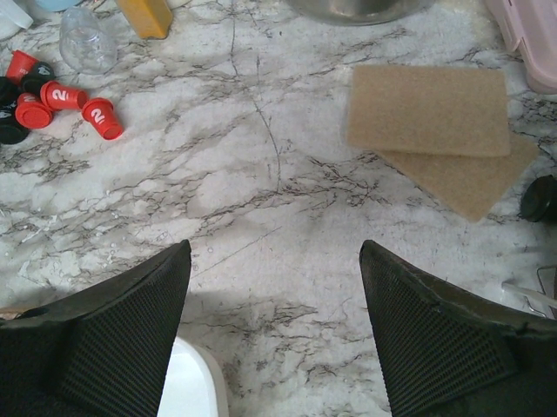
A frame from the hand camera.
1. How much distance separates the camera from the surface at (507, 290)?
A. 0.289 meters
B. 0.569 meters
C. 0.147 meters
A.
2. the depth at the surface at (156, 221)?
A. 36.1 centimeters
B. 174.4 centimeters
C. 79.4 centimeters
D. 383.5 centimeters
A.
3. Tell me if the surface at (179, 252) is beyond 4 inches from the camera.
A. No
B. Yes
B.
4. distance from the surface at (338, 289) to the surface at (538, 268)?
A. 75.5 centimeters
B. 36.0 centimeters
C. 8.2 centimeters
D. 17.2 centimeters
D.
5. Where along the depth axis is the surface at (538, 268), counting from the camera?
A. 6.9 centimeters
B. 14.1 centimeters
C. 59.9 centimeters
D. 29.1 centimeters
D.
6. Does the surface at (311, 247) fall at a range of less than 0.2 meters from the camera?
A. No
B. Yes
A.
